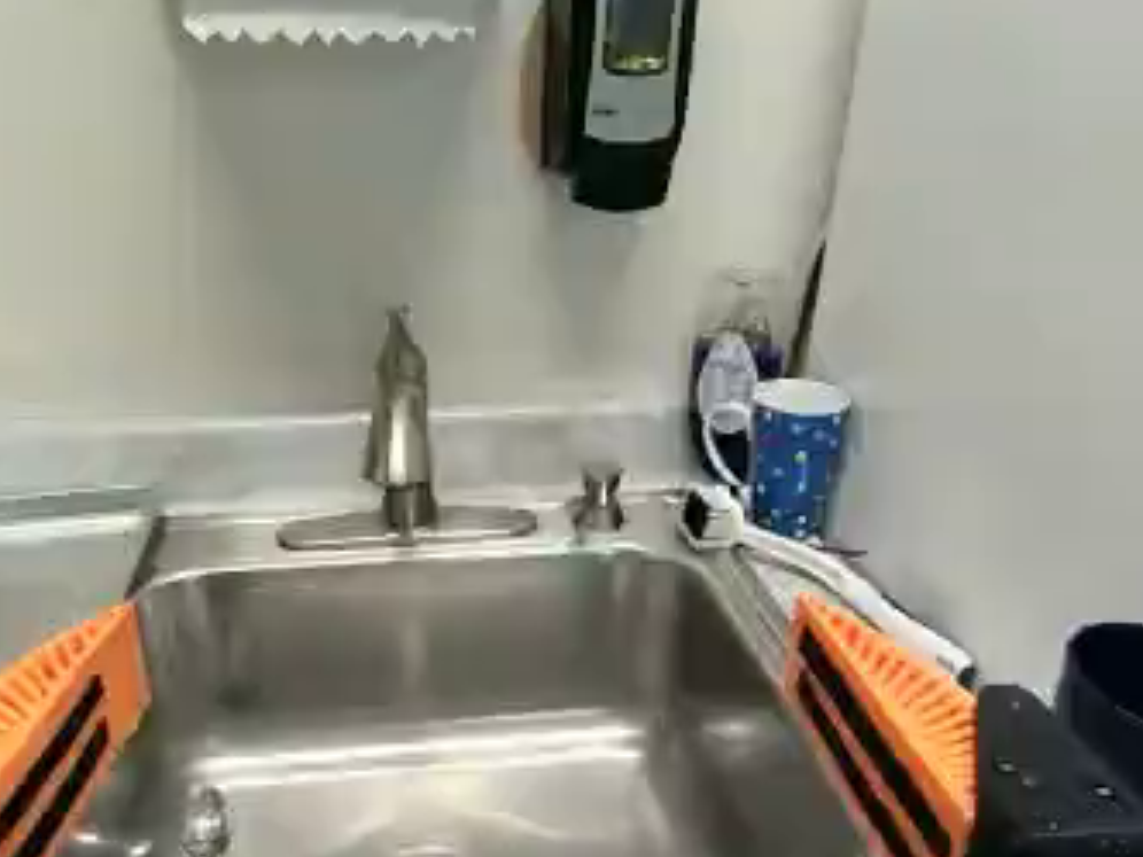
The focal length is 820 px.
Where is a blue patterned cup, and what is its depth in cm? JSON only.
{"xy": [797, 466], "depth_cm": 76.2}
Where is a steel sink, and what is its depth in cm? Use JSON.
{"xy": [704, 779], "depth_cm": 72.7}
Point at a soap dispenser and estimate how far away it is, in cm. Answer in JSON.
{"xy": [635, 1], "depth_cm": 66.4}
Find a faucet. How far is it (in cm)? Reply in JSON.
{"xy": [401, 435], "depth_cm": 57.5}
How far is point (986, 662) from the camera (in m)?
0.596
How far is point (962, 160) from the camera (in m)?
0.606
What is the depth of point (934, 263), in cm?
64.0
